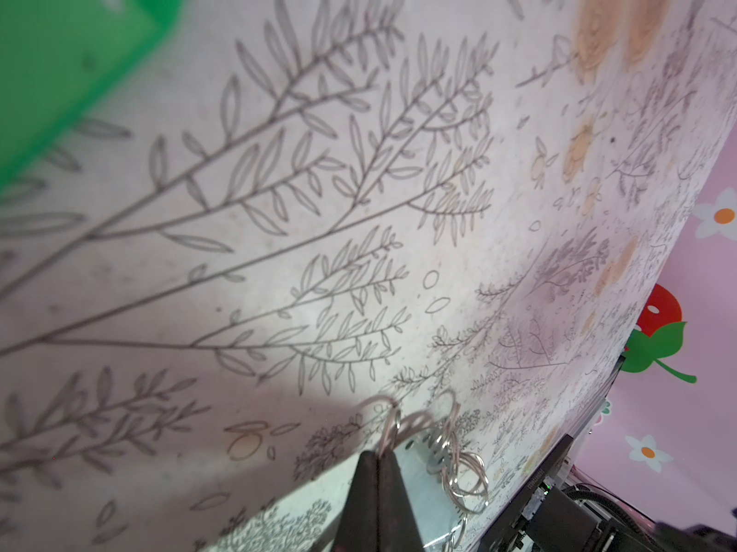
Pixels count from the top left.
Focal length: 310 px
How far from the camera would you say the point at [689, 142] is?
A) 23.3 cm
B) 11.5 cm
A
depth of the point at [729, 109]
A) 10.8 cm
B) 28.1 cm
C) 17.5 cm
B
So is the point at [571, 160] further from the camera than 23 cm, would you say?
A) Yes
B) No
B
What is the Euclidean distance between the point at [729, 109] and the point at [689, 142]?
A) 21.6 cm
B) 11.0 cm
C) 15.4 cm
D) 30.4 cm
B
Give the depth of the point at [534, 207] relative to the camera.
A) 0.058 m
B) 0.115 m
B
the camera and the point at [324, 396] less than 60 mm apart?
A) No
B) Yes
A
